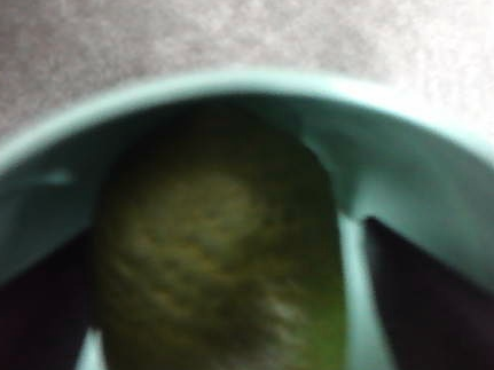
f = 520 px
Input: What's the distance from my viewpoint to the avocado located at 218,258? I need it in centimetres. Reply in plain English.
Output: About 8.4 centimetres from the camera.
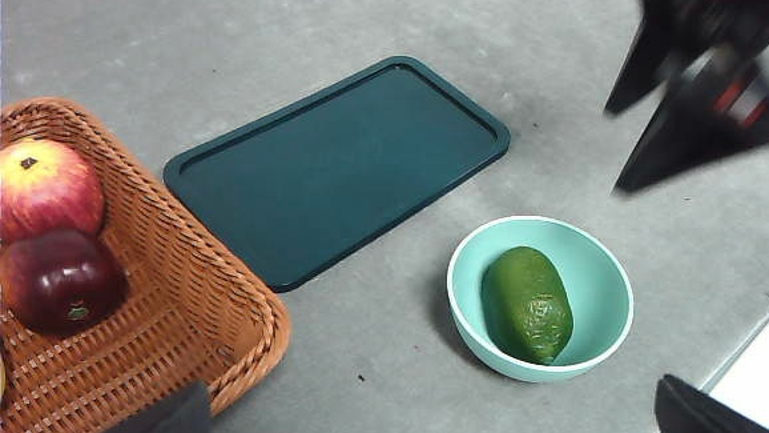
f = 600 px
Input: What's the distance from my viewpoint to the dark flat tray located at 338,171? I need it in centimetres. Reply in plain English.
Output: About 50.4 centimetres from the camera.
